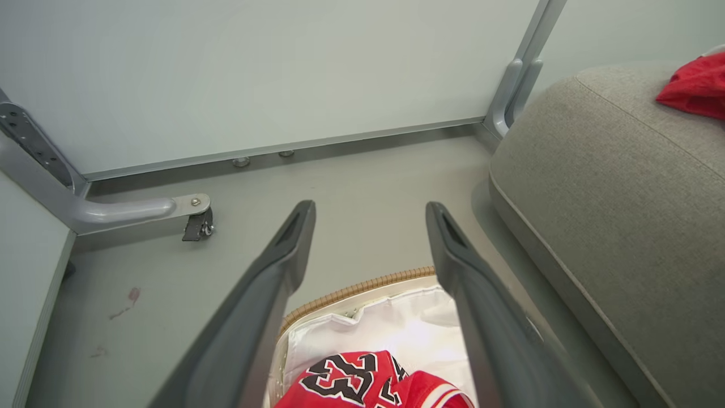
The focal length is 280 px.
Quick check: how far is the surface at 401,60 from the surface at 92,296? A rough figure will do. Answer: 689 millimetres.
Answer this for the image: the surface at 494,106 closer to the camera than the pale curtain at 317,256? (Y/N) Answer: I can't tell, because I don't see any pale curtain.
basket visible? (Y/N) Answer: Y.
Distance from the surface at 597,182 to the red jersey at 362,383? A rough figure will do. Answer: 376 millimetres.
